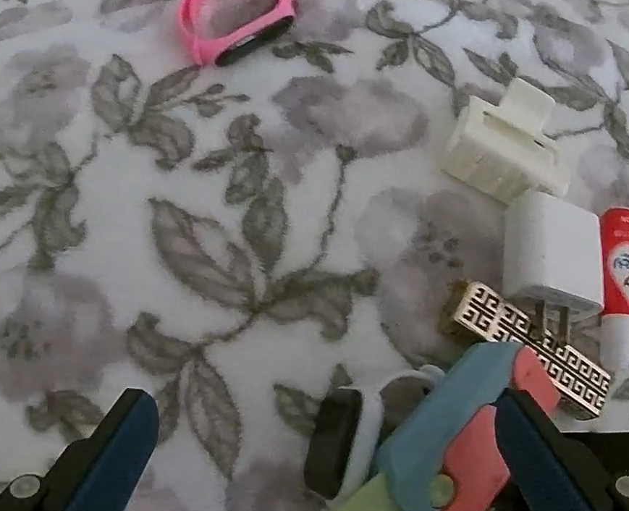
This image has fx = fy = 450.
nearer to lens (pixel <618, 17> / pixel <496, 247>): pixel <496, 247>
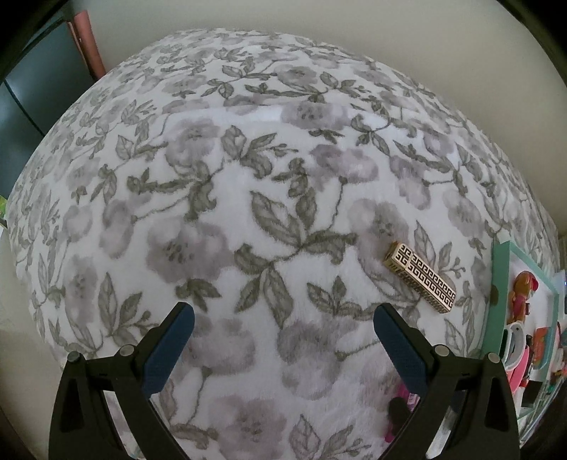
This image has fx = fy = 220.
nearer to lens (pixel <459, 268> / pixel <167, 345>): pixel <167, 345>
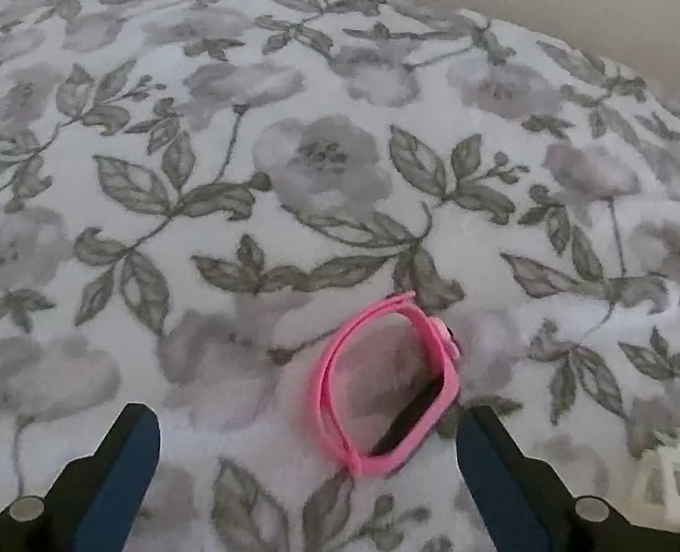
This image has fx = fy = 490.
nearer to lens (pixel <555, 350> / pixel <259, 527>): pixel <259, 527>
